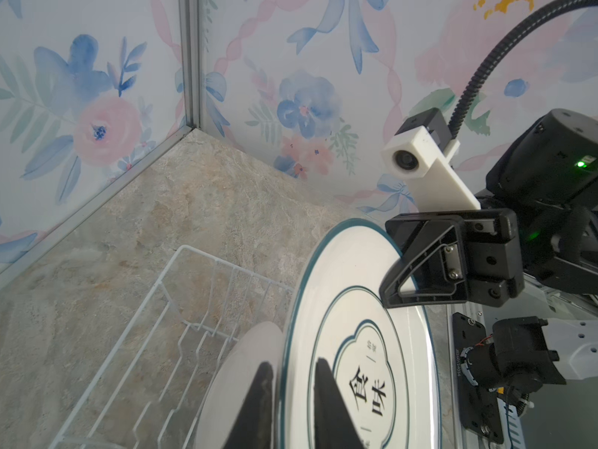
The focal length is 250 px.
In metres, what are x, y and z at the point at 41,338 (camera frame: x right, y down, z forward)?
(-0.341, 0.141, 0.315)

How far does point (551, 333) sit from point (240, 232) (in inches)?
20.21

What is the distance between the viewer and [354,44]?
475 millimetres

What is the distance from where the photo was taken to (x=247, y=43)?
52.9 cm

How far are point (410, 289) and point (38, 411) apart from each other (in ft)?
1.415

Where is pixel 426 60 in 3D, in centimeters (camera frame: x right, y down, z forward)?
(22.3, -27.0, 45.8)

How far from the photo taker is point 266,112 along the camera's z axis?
616 millimetres

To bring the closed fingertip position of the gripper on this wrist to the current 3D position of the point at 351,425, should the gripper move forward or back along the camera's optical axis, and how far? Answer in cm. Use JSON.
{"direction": "back", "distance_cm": 2.8}

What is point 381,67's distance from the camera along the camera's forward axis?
0.485m

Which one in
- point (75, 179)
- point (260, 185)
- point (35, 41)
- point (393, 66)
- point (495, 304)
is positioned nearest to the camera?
point (495, 304)

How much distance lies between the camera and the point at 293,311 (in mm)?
101

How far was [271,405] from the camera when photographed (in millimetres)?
77

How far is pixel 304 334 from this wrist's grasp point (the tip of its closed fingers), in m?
0.016

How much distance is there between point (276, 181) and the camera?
0.617 m

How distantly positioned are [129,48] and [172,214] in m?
0.275

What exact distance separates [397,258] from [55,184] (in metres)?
0.514

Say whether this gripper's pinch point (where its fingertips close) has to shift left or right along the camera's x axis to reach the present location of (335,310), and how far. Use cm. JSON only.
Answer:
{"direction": "right", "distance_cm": 2.4}

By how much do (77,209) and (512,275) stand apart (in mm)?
625

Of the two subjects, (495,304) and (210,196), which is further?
(210,196)

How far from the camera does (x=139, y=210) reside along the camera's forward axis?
1.520 feet

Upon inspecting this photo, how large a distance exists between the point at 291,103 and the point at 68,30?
38.4cm

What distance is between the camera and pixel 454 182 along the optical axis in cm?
20.6

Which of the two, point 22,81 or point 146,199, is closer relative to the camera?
point 22,81

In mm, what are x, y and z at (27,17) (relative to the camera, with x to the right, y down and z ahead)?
(-319, -227, 288)

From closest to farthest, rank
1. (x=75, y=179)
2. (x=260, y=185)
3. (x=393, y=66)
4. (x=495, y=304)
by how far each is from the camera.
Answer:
(x=495, y=304) → (x=75, y=179) → (x=393, y=66) → (x=260, y=185)

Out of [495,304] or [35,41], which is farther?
[35,41]

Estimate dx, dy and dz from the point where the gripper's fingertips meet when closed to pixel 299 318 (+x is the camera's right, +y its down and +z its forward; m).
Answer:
(0.005, -0.018, 0.008)
